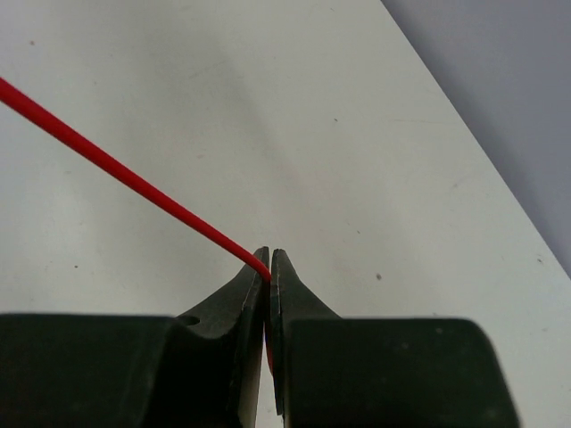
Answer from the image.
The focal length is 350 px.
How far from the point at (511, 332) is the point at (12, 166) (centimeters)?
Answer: Approx. 59.8 centimeters
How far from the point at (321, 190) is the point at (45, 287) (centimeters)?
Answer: Approx. 31.8 centimeters
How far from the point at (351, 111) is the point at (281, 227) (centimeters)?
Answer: Approx. 18.9 centimeters
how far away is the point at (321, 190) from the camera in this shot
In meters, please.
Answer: Approx. 0.422 meters
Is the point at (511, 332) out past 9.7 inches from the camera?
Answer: Yep
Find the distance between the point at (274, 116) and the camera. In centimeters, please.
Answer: Approx. 44.9 centimeters
